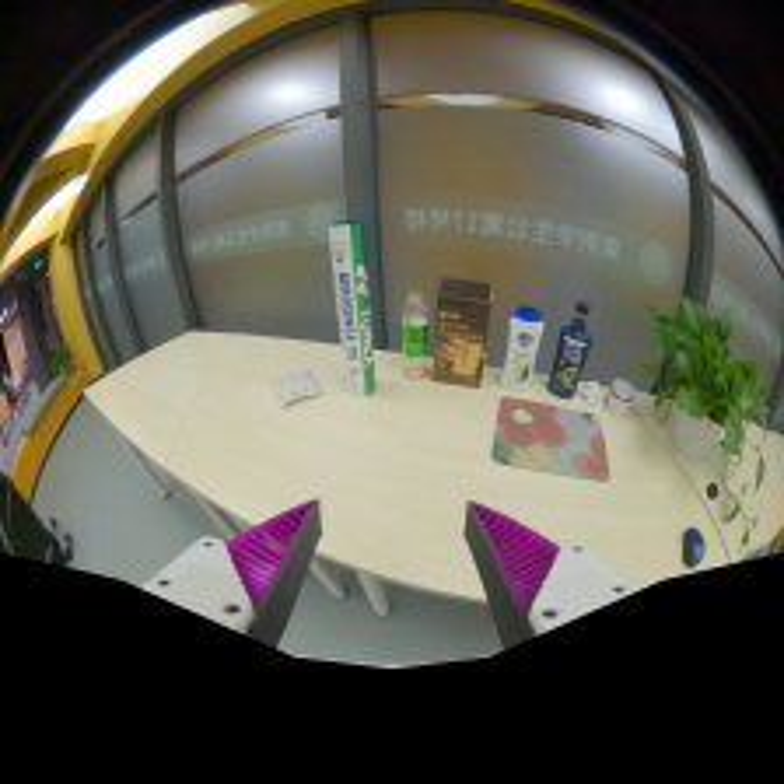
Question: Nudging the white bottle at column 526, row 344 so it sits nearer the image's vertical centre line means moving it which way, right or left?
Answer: left

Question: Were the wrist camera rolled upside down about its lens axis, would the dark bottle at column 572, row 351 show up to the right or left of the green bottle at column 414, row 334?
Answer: left

